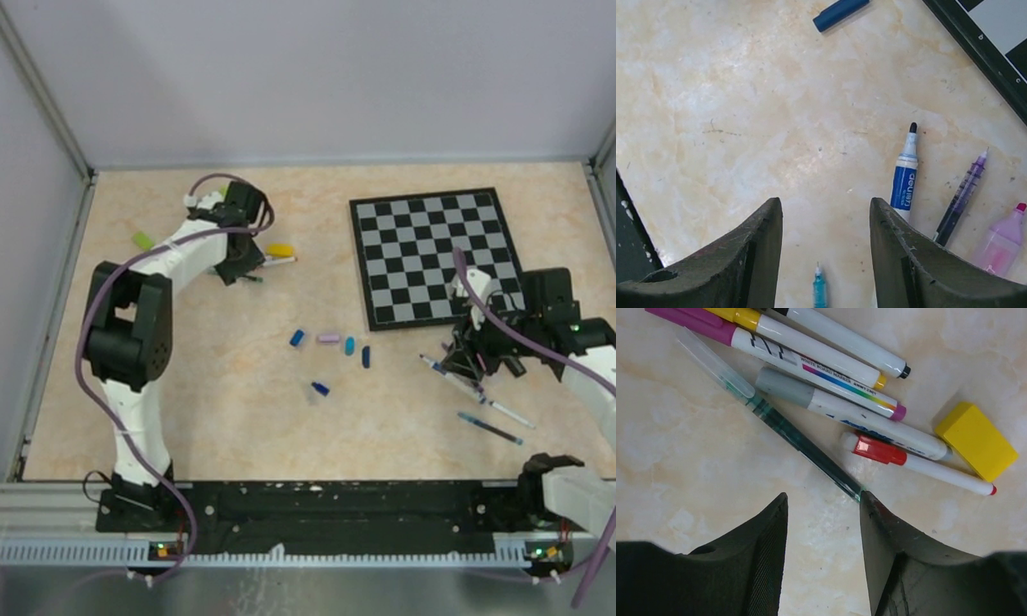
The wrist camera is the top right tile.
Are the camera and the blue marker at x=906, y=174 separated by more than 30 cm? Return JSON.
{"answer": false}
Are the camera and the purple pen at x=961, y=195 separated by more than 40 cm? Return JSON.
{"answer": false}
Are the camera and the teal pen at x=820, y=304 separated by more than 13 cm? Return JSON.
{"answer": true}
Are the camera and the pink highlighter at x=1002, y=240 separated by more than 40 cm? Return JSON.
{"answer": false}
